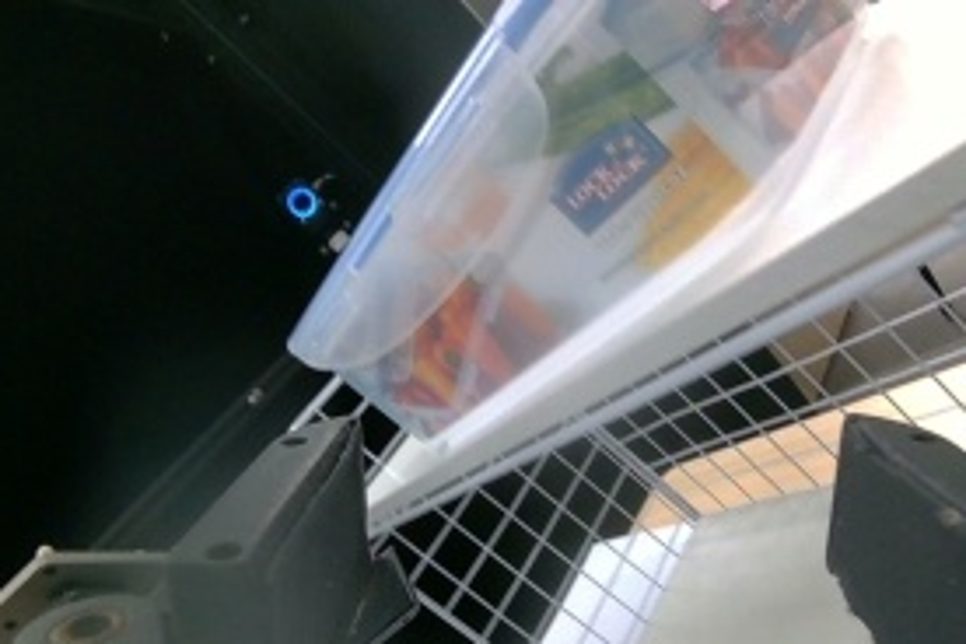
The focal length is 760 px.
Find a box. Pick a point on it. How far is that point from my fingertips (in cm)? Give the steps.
Where the fingertips would meet: pixel (594, 463), depth ≈ 11.2 cm
Box: pixel (603, 148), depth ≈ 16.4 cm
Forward = object depth - fingertip depth = 16.4 - 11.2 = 5.2 cm
Right of the fingertips ≈ 0.6 cm
Down from the fingertips ≈ -6.5 cm
Distance = √(forward² + right² + down²) = √(5.2² + 0.6² + (-6.5)²) = 8.3 cm
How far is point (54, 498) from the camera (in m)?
1.187
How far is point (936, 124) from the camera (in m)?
0.124
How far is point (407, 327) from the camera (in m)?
0.233
